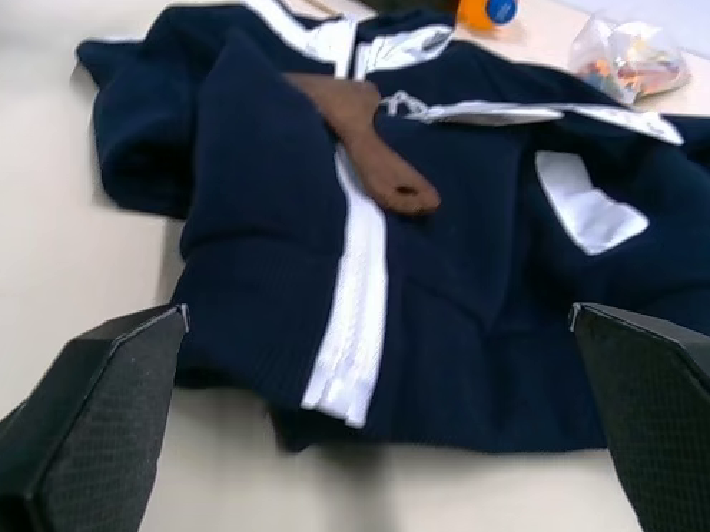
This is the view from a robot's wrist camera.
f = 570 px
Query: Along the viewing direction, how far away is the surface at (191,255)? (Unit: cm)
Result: 17.2
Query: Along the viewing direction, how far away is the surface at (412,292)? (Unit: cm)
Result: 17.6
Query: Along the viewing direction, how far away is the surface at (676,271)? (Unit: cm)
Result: 19.9
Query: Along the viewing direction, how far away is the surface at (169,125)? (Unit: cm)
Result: 22.7
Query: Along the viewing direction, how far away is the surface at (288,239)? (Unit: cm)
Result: 17.4
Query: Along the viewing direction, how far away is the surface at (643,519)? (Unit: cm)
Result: 8.0
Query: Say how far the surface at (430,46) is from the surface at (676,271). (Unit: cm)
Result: 25.7
